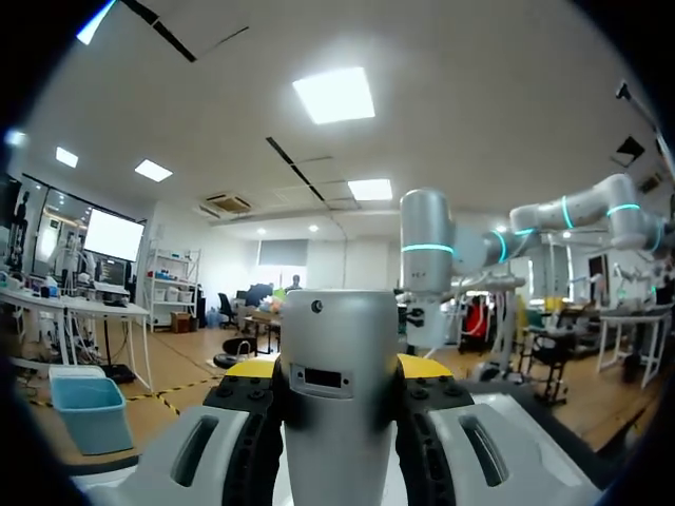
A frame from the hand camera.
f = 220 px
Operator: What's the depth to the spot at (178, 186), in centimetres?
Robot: 294.7 centimetres
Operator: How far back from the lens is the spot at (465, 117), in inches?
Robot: 61.5 inches
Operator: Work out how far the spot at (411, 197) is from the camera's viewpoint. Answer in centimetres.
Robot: 38.7 centimetres
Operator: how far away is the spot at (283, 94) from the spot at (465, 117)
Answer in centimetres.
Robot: 169.2 centimetres
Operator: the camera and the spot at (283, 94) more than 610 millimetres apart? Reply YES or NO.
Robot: YES
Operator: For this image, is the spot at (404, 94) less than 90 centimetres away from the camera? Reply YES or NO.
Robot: NO
